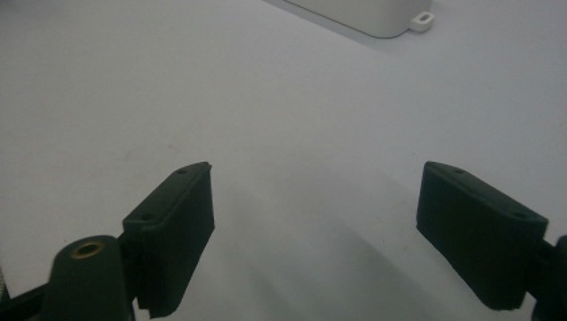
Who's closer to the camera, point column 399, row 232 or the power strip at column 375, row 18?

Point column 399, row 232 is nearer.

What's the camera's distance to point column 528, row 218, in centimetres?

That's 6.3 centimetres.

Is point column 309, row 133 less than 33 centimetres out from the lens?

yes

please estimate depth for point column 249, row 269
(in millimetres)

About 115 millimetres.

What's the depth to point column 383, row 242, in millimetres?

119 millimetres.

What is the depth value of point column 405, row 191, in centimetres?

Roughly 13.3 centimetres from the viewpoint.

